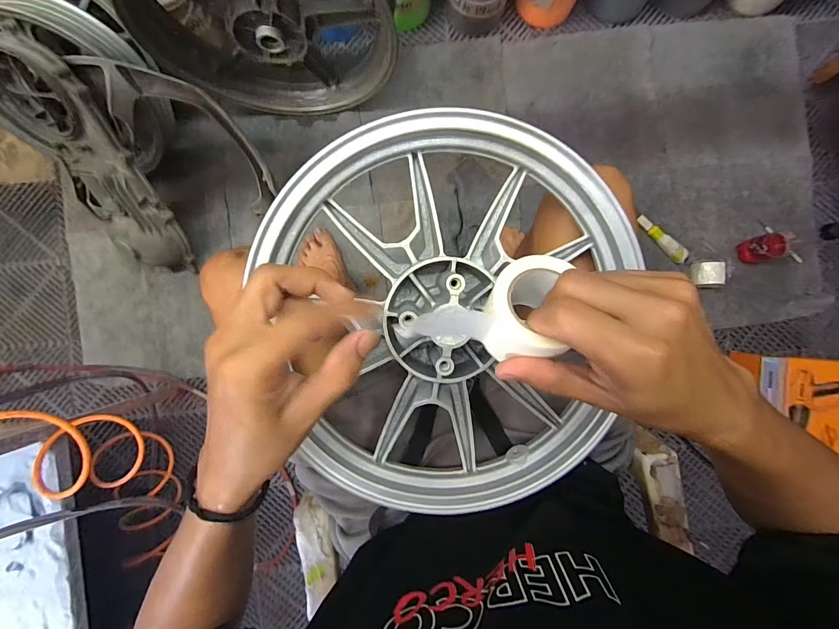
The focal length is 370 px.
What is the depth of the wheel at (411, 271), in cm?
36.7
